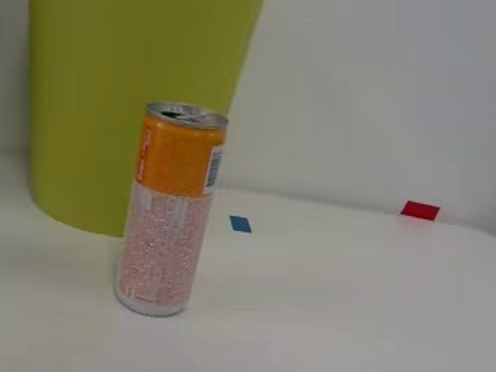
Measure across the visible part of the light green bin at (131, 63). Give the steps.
Physical size: about 17.0 cm
Edges: (29, 63), (229, 107)
Size in the image = sqrt((229 - 29)^2 + (107 - 63)^2) = 205 px
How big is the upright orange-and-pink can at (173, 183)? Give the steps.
Physical size: about 14.0 cm
Edges: (150, 316), (188, 105)
Size in the image = sqrt((188 - 150)^2 + (316 - 105)^2) = 214 px
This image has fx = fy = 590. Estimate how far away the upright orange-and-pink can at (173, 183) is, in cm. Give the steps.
Distance from the camera = focal length * physical size / size in the image = 590 * 14.0 / 214 = 38.6 cm
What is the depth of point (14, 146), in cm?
64.0
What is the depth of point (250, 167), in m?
0.666
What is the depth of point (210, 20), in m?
0.427
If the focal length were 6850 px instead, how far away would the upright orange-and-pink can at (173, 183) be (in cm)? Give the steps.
Distance from the camera = focal length * physical size / size in the image = 6850 * 14.0 / 214 = 448.1 cm
